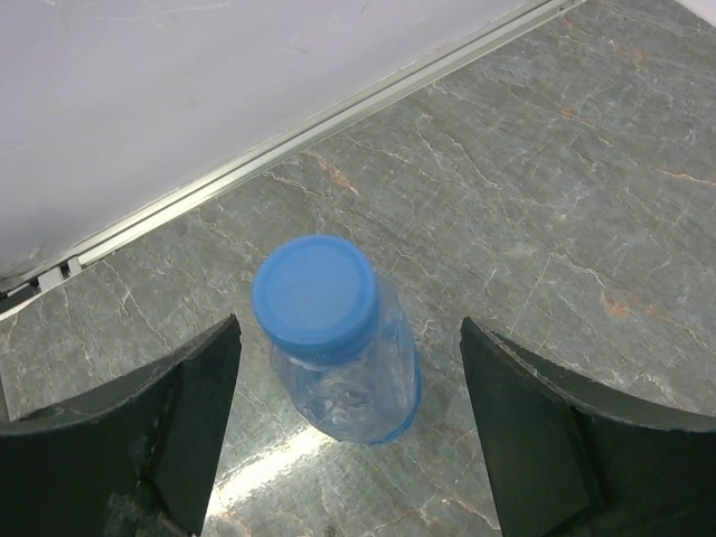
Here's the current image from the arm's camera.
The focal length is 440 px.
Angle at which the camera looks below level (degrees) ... 66
